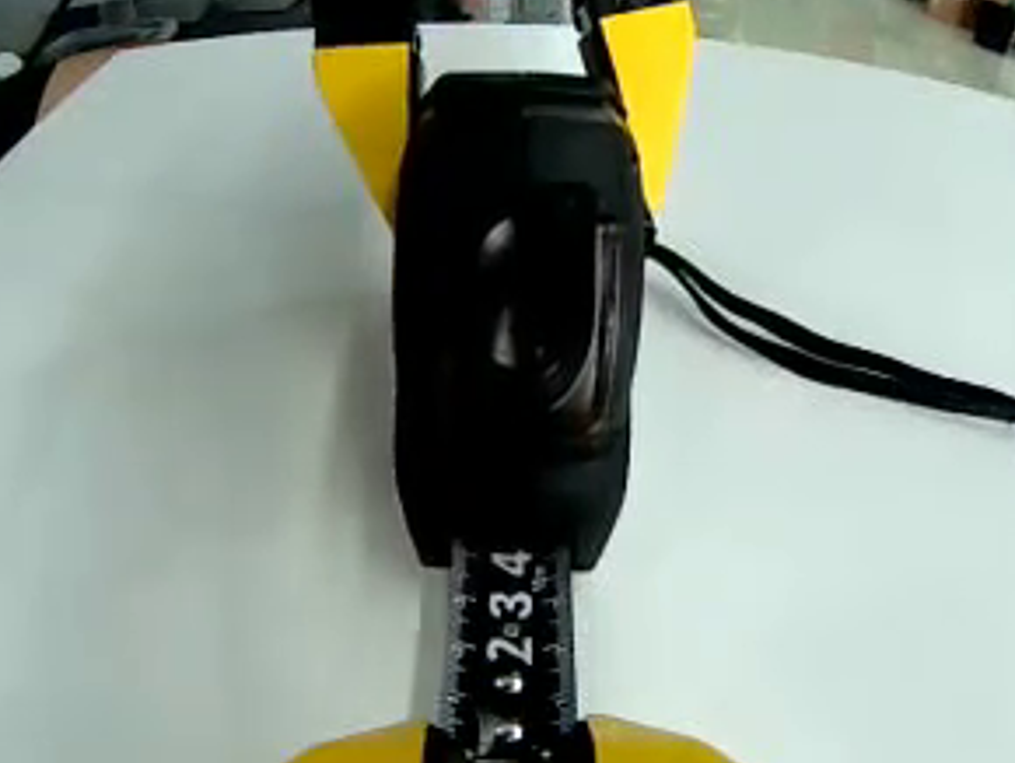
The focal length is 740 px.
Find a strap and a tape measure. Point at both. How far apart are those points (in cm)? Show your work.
Strap: at (803, 351), depth ≈ 21.1 cm
Tape measure: at (509, 715), depth ≈ 11.4 cm
Gap across the image ≈ 10.8 cm
Depth gap = 21.1 - 11.4 = 9.7 cm
Distance = √(gap across the image² + depth gap²) = √(10.8² + 9.7²) = 14.5 cm
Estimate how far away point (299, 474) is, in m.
0.174
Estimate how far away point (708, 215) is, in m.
0.268
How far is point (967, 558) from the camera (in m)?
0.161
